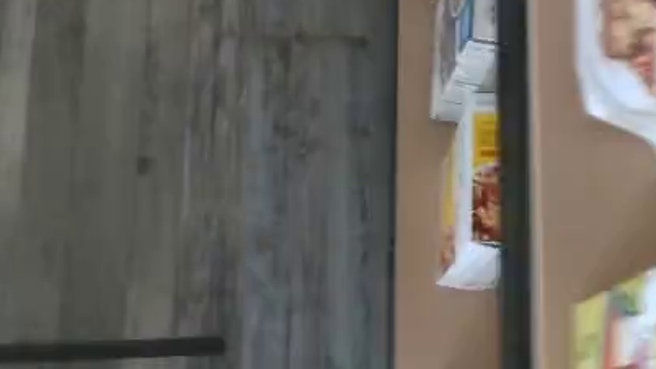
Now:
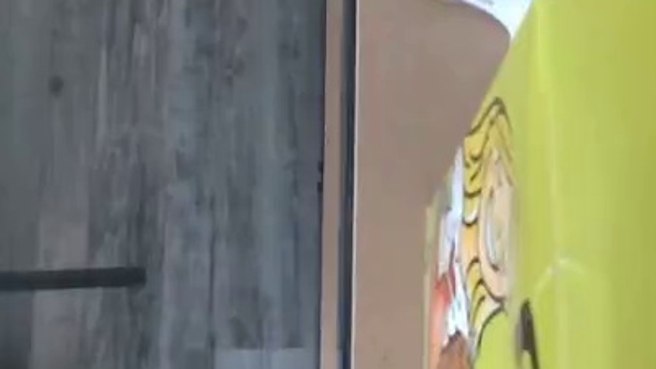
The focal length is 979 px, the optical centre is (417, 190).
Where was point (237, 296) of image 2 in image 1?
[312, 364]
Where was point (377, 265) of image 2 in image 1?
[563, 350]
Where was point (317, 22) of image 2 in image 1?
[385, 104]
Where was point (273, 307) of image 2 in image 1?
out of view
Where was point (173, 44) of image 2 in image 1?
[252, 126]
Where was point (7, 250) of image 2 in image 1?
[97, 320]
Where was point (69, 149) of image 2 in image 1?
[155, 224]
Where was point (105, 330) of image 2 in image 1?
out of view
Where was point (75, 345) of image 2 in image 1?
out of view
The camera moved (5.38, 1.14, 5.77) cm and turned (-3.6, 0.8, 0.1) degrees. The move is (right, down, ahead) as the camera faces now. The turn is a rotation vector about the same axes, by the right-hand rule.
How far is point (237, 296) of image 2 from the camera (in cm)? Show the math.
Same point in image 1: (312, 364)
Lens distortion: small
Without the rotation = (312, 364) rotated by (3.6, -0.8, -0.1) degrees = (299, 302)
Disparity in x = 299 − 237 = 62 px
Pixels from centre = 299 − 417 = -118 px
Depth = (focal length × move right − pixels from centre × move ahead) / disparity = (979 × 5.38 − (-118) × 5.77) / 62 = (5267.02 − (-680.86)) / 62 = 5947.88 / 62 = 95.9 cm
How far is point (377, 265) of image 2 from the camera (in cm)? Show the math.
Same point in image 1: (563, 350)
Lens distortion: small
Without the rotation = (563, 350) rotated by (3.6, -0.8, -0.1) degrees = (548, 287)
Disparity in x = 548 − 377 = 171 px
Pixels from centre = 548 − 417 = 131 px
Depth = (focal length × move right − pixels from centre × move ahead) / disparity = (979 × 5.38 − 131 × 5.77) / 171 = (5267.02 − 755.87) / 171 = 4511.15 / 171 = 26.4 cm
